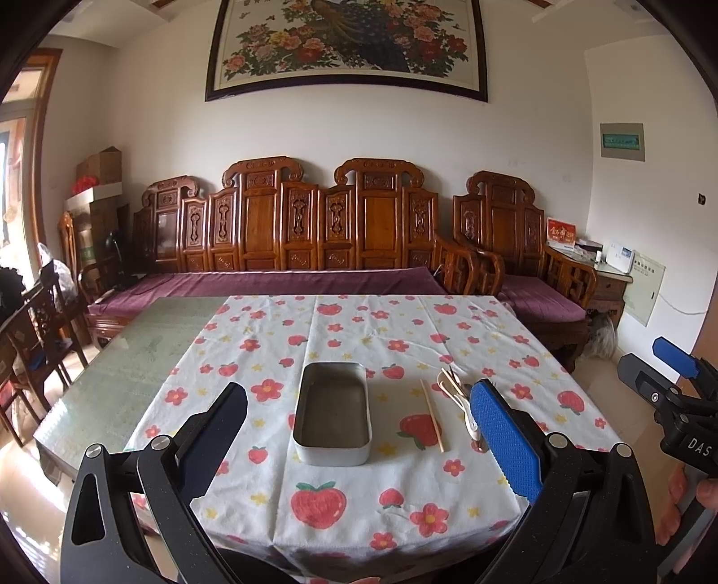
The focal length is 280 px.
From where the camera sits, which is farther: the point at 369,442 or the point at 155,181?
the point at 155,181

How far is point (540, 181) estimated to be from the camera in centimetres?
149.3

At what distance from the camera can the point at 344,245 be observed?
1.56 meters

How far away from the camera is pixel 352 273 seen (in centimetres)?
151.0

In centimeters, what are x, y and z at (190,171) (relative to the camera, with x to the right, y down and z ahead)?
(-112.3, -89.3, 142.9)

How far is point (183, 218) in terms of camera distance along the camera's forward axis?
4.879ft

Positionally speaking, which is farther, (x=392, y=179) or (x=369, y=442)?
(x=392, y=179)

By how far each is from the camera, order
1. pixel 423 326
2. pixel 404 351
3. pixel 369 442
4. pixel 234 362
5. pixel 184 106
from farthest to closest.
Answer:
pixel 184 106
pixel 423 326
pixel 404 351
pixel 234 362
pixel 369 442

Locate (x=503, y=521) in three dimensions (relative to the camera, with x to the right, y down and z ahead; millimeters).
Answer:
(215, 320, 272)

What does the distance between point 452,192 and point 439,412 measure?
4.809ft

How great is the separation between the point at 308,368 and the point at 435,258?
3.990 feet

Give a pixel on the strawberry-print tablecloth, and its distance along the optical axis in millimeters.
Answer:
(359,490), 349 millimeters

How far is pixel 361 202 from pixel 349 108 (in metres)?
0.61

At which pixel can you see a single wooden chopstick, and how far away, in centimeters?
[432, 414], 48.8 centimeters

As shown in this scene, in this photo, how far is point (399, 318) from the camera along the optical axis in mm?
834

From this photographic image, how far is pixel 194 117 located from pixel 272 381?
71.52 inches

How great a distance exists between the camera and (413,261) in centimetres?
160.3

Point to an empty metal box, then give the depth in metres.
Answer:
(333, 413), 0.492 metres

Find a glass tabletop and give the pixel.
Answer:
[117,373]

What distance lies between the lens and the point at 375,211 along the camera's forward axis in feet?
5.02

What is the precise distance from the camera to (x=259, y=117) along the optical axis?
132.7 cm
